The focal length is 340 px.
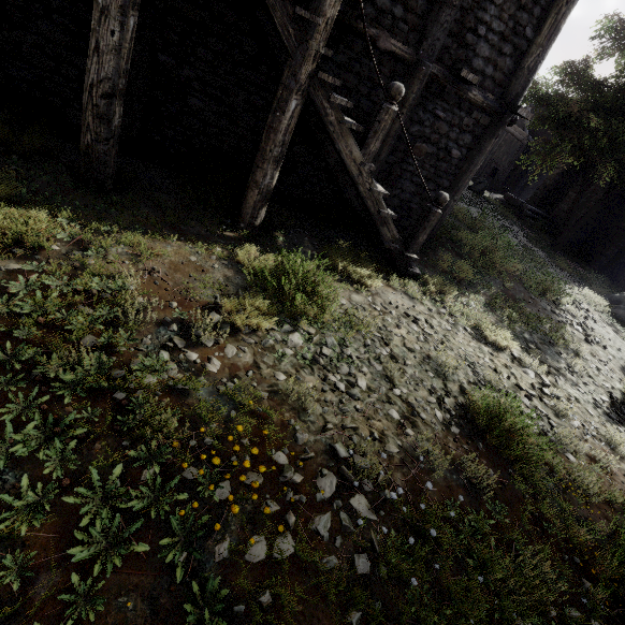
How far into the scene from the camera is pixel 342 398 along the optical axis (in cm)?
390

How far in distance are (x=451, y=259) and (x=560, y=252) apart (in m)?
14.8

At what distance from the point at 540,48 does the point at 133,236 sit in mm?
8920

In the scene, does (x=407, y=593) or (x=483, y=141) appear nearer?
(x=407, y=593)

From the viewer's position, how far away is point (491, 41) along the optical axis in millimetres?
7212

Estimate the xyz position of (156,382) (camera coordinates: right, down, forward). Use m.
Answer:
(-1.43, 0.65, 3.13)

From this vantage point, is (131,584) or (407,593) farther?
(407,593)

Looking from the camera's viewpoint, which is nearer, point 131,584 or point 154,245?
point 131,584

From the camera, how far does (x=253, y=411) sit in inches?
130

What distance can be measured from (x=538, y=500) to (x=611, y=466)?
7.47ft

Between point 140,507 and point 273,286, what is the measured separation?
3.06m

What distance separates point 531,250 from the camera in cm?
1451

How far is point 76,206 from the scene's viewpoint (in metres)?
4.76

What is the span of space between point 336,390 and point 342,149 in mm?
4055

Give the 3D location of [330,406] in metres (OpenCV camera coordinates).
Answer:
(0.19, 1.04, 3.77)

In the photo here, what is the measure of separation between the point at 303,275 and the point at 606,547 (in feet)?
15.8

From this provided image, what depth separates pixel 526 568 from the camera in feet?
10.3

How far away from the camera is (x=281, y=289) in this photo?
497cm

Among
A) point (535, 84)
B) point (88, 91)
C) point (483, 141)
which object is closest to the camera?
point (88, 91)

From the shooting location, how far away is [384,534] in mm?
2881

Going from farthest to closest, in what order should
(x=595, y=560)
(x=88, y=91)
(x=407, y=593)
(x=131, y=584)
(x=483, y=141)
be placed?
1. (x=483, y=141)
2. (x=88, y=91)
3. (x=595, y=560)
4. (x=407, y=593)
5. (x=131, y=584)

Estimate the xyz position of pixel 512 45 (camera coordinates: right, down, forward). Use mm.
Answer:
(4231, -5630, 7357)

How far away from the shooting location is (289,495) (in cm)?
278
